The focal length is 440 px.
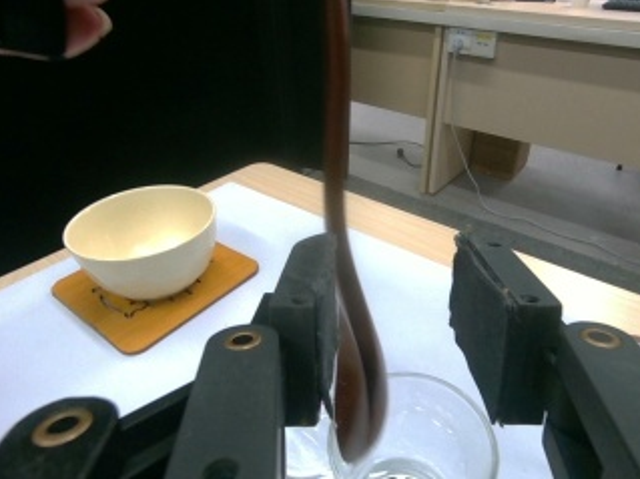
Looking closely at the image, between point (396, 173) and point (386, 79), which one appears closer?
point (386, 79)

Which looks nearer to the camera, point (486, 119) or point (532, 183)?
point (486, 119)

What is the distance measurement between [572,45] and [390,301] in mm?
1300

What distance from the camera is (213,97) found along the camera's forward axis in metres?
1.27

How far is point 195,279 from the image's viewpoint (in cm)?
39.7

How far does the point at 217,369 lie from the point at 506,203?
6.335 ft

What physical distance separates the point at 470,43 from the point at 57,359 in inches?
60.30

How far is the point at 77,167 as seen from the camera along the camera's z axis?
38.24 inches

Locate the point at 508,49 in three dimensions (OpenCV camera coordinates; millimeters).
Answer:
(625, -633, 1392)

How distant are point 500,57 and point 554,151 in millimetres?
1034

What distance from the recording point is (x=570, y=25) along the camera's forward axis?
122.5cm

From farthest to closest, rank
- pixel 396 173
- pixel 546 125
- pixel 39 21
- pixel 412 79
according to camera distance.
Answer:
pixel 396 173
pixel 412 79
pixel 546 125
pixel 39 21

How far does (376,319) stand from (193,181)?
40.00 inches

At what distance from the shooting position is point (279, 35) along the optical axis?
1421mm

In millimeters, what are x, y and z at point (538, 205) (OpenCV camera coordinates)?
(934, -146, 1786)

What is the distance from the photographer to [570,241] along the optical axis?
1.56m

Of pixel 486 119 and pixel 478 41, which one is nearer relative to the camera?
pixel 478 41

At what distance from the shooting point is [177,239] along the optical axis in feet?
1.45

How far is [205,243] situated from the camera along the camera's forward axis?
1.227 ft

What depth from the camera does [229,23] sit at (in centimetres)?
127.4

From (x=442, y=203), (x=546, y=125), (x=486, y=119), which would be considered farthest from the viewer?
(x=442, y=203)

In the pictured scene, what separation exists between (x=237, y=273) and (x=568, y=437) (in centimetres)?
37.1

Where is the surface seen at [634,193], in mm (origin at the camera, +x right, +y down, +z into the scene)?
(1409, -207, 1828)
